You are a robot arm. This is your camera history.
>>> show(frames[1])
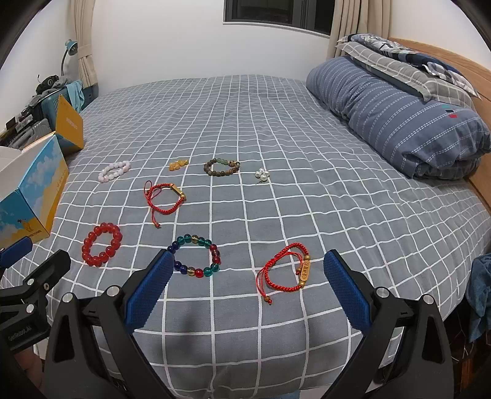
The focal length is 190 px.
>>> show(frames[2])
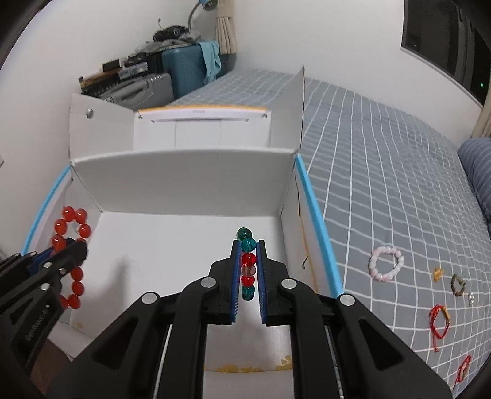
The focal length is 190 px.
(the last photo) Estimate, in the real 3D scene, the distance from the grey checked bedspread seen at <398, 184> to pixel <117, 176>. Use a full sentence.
Between the grey checked bedspread seen at <398, 184> and pixel <117, 176>, the distance is 60.5 cm.

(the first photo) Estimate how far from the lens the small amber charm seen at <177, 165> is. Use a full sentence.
The distance from the camera to the small amber charm seen at <177, 165> is 33.8 cm.

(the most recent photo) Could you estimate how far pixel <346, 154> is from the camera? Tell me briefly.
Along the camera's viewing axis, pixel <346, 154> is 45.7 cm out.

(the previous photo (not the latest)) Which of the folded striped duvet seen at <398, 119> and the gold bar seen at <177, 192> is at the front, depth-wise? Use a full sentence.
Weighing the folded striped duvet seen at <398, 119> against the gold bar seen at <177, 192> for camera distance, the nearer is the gold bar.

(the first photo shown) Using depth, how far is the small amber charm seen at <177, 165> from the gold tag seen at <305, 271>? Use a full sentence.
Between the small amber charm seen at <177, 165> and the gold tag seen at <305, 271>, the distance is 28.6 cm.

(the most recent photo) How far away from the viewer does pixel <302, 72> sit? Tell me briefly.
The camera is separated from pixel <302, 72> by 19.8 cm.

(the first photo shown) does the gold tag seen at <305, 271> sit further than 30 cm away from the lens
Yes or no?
no

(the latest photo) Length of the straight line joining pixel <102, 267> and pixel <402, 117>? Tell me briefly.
From pixel <102, 267> to pixel <402, 117> it is 123.0 cm.

